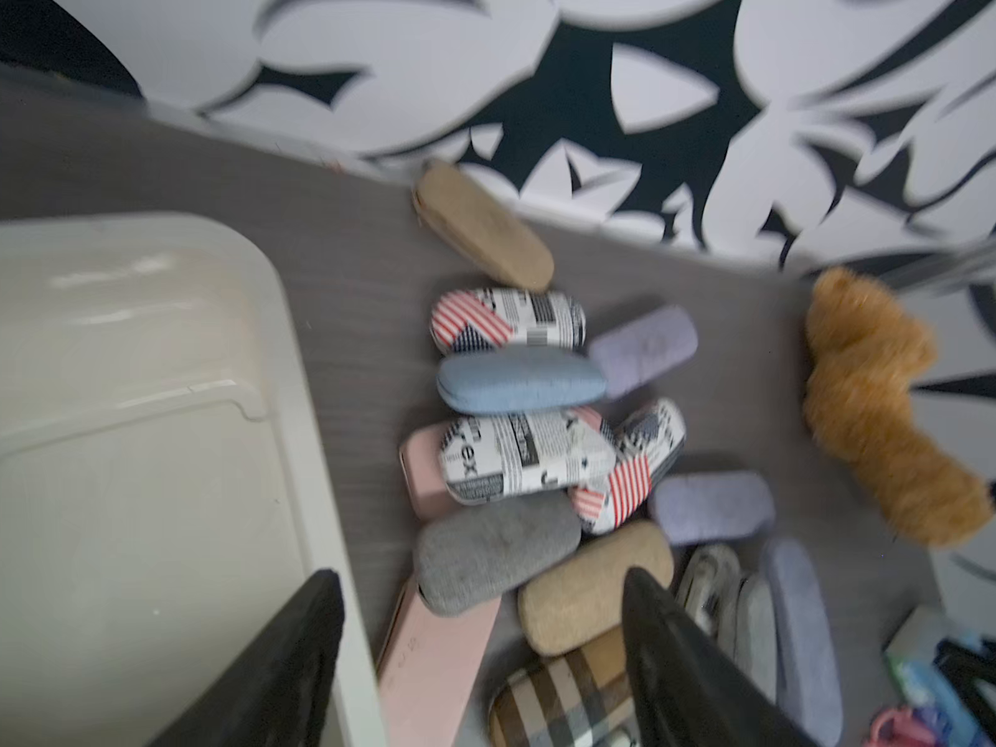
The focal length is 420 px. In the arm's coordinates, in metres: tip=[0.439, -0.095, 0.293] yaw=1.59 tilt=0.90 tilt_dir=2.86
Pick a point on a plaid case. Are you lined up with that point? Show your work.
Plaid case: pixel (561, 704)
Where the gripper would land, going straight down: (350, 553)
Offset right in the picture ≈ 0.162 m
Offset up in the picture ≈ -0.100 m
Picture right, in the arm's axes = (cos(yaw), sin(yaw)) = (cos(1.59), sin(1.59)) = (-0.019, 1.000)
Picture up, in the arm's axes = (-sin(yaw), cos(yaw)) = (-1.000, -0.019)
Move = offset right × picture right + offset up × picture up = 0.162 × (-0.019, 1.000) + (-0.100) × (-1.000, -0.019) = (0.097, 0.164) m
New position = tip + move = (0.439, -0.095) + (0.097, 0.164) = (0.536, 0.069) m
Length of the move = √(0.097² + 0.164²) = 0.191 m
Lined up (within 0.02 m)? 0.191 ≥ 0.02, so no
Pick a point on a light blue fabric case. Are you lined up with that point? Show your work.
Light blue fabric case: pixel (512, 380)
Where the gripper would land, going straight down: (350, 553)
Offset right in the picture ≈ 0.105 m
Offset up in the picture ≈ 0.120 m
Picture right, in the arm's axes = (cos(yaw), sin(yaw)) = (cos(1.59), sin(1.59)) = (-0.019, 1.000)
Picture up, in the arm's axes = (-sin(yaw), cos(yaw)) = (-1.000, -0.019)
Move = offset right × picture right + offset up × picture up = 0.105 × (-0.019, 1.000) + 0.120 × (-1.000, -0.019) = (-0.122, 0.103) m
New position = tip + move = (0.439, -0.095) + (-0.122, 0.103) = (0.317, 0.008) m
Length of the move = √((-0.122)² + 0.103²) = 0.160 m
Lined up (within 0.02 m)? 0.160 ≥ 0.02, so no
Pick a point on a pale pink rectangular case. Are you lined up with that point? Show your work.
Pale pink rectangular case: pixel (432, 652)
Where the gripper would land, going straight down: (350, 553)
Offset right in the picture ≈ 0.060 m
Offset up in the picture ≈ -0.060 m
Picture right, in the arm's axes = (cos(yaw), sin(yaw)) = (cos(1.59), sin(1.59)) = (-0.019, 1.000)
Picture up, in the arm's axes = (-sin(yaw), cos(yaw)) = (-1.000, -0.019)
Move = offset right × picture right + offset up × picture up = 0.060 × (-0.019, 1.000) + (-0.060) × (-1.000, -0.019) = (0.059, 0.061) m
New position = tip + move = (0.439, -0.095) + (0.059, 0.061) = (0.498, -0.034) m
Length of the move = √(0.059² + 0.061²) = 0.085 m
Lined up (within 0.02 m)? 0.085 ≥ 0.02, so no
